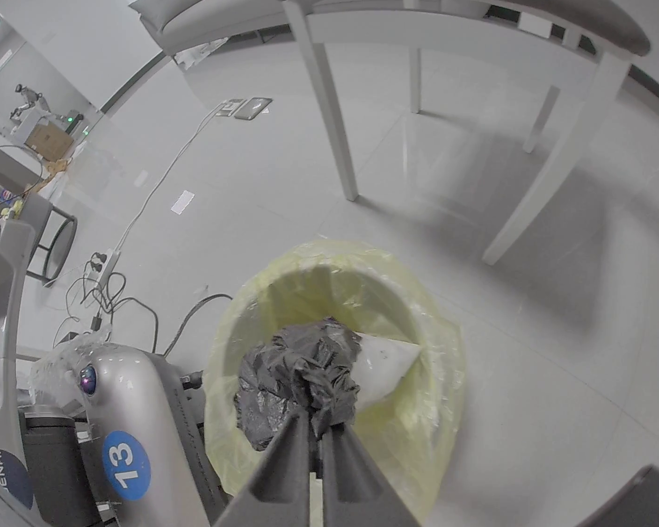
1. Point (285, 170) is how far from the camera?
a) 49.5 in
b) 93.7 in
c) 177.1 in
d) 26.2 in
d
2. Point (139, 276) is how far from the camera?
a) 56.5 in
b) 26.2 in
b
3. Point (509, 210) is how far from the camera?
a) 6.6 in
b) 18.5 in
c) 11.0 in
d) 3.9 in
b
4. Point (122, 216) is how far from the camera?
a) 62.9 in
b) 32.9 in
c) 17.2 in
b
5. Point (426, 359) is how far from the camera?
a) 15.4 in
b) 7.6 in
b
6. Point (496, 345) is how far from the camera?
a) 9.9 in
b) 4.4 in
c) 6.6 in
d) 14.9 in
d
